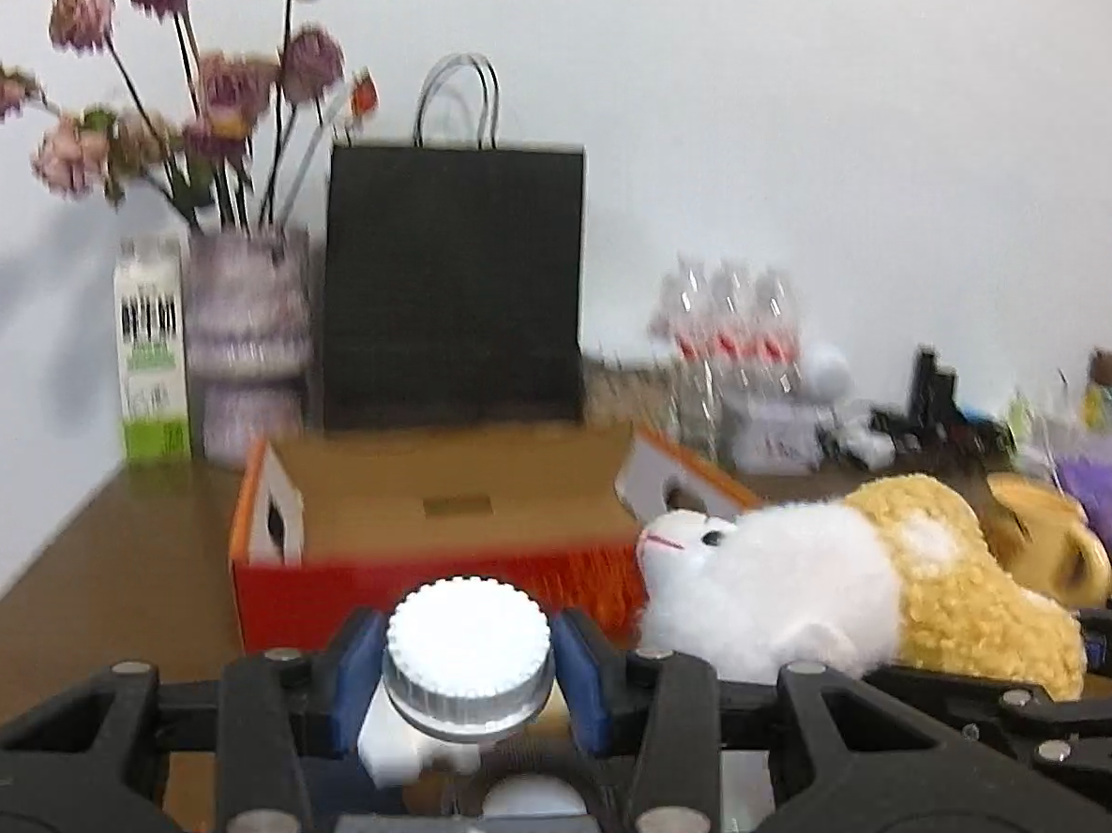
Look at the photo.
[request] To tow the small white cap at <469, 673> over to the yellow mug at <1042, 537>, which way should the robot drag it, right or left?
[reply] Right.
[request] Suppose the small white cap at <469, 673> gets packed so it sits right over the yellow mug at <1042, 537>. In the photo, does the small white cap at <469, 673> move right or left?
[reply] Right.
